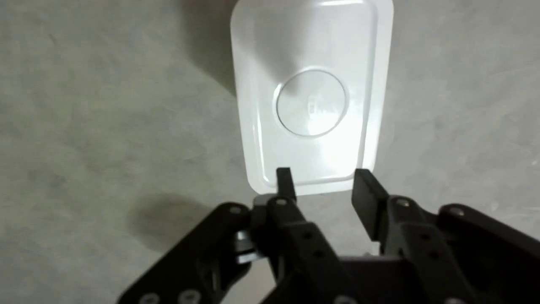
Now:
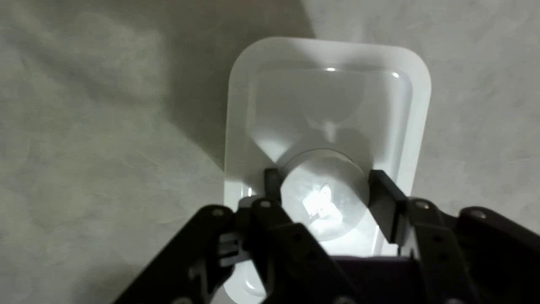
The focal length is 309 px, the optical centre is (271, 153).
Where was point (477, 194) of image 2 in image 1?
[455, 110]
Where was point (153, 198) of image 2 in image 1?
[177, 140]
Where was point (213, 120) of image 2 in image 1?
[216, 70]
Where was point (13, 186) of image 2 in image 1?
[65, 140]
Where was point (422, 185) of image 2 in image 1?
[404, 107]
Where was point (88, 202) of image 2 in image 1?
[126, 148]
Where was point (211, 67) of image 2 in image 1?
[208, 22]
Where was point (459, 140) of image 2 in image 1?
[437, 64]
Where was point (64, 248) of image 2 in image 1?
[114, 185]
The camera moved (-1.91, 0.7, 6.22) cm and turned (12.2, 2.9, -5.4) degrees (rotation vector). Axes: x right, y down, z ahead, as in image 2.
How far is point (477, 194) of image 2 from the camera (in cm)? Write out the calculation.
Same point in image 1: (455, 110)
Lens distortion: small
Without the rotation = (455, 110) rotated by (-12.2, -2.9, 5.4) degrees = (434, 193)
Shift in x = 434 − 477 = -43 px
Pixels from centre = 434 − 271 = 163 px
Depth = (focal length × move right − pixels from centre × move ahead) / shift = (309 × (-1.91) − 163 × 6.22) / (-43) = (-590.19 − 1013.86) / (-43) = -1604.05 / (-43) = 37.3 cm
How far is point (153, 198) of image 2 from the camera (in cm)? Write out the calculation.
Same point in image 1: (177, 140)
Lens distortion: small
Without the rotation = (177, 140) rotated by (-12.2, -2.9, 5.4) degrees = (157, 197)
Shift in x = 157 − 153 = 4 px, too small to triangulate
Depth ≈ 34.1 cm
